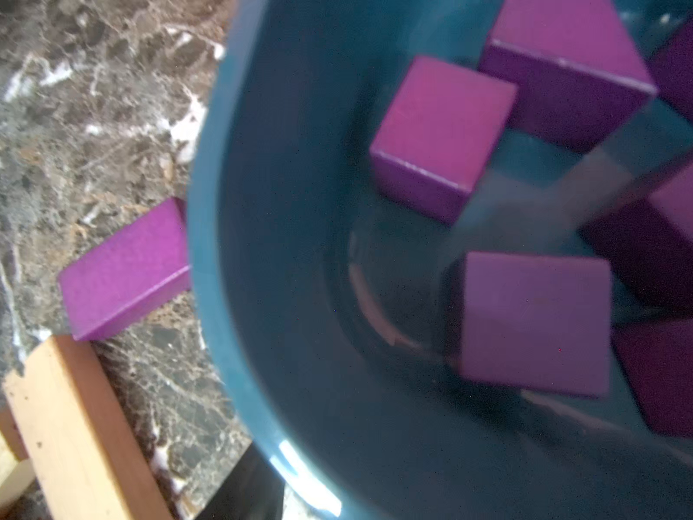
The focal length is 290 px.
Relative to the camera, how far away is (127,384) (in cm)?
12.1

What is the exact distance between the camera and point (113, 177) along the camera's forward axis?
13.8 cm

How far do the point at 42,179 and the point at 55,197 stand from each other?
0.045 feet

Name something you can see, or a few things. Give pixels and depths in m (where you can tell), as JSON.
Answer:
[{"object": "bin wall", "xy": [216, 225]}, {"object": "blurred purple cube", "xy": [532, 324]}, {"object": "purple bar", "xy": [127, 270], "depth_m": 0.111}]

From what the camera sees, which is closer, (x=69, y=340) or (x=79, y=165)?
(x=69, y=340)

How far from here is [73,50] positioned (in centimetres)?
15.5

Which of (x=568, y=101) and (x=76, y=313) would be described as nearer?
(x=568, y=101)

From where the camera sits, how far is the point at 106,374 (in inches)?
4.90

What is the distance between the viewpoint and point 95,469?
0.336 ft

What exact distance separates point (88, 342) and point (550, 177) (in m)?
0.189

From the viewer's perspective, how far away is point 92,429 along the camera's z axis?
0.106 meters

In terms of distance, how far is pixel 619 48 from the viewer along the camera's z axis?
2.91 inches

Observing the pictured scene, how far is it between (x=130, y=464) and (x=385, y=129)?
14.1 cm

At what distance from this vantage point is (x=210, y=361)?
114 millimetres

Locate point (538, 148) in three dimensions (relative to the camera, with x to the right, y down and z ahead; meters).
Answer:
(0.064, -0.034, 0.097)

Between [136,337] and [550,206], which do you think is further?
[136,337]

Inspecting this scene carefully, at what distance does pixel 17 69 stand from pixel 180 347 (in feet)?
0.578

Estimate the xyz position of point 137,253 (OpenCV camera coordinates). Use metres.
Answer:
(-0.079, -0.002, 0.112)
